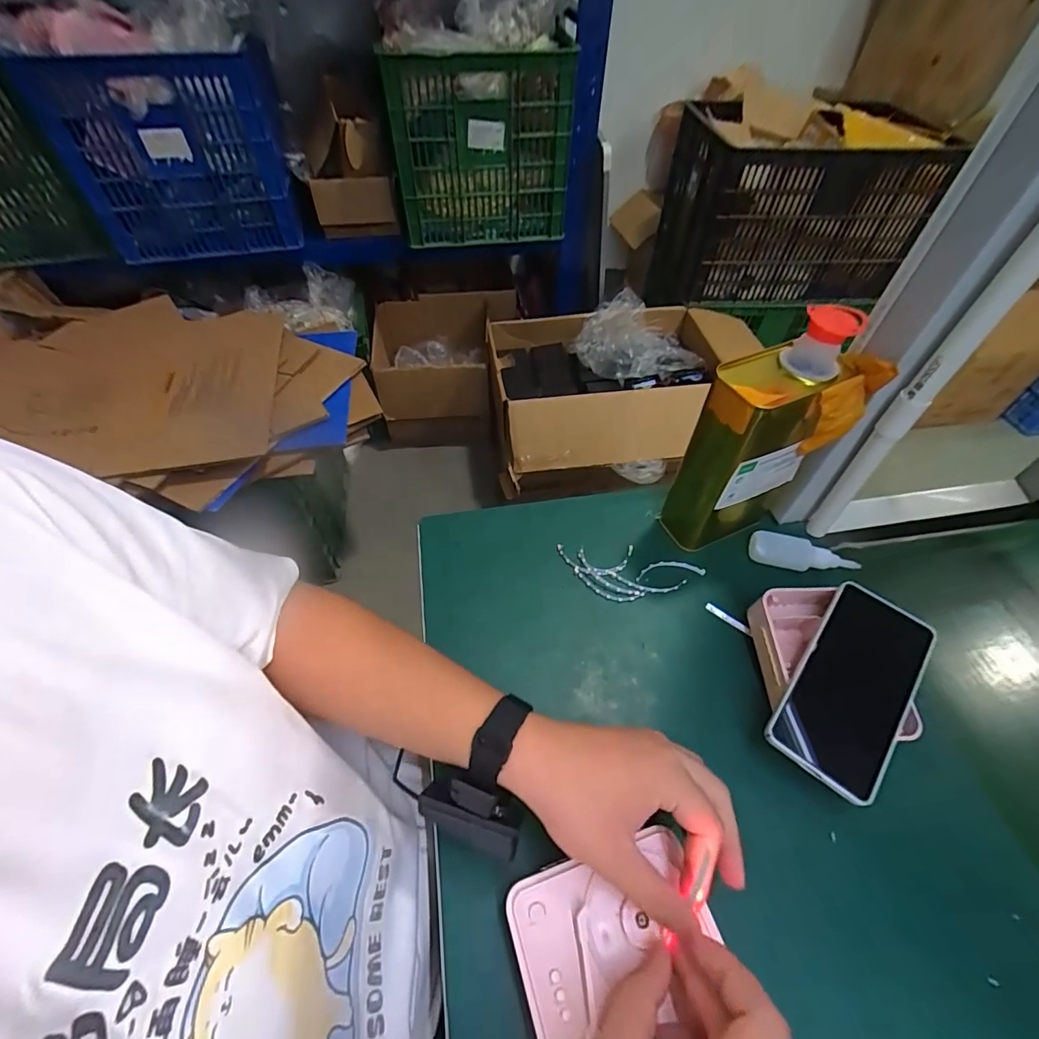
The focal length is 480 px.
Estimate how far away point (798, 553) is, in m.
0.503
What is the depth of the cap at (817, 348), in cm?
39.1
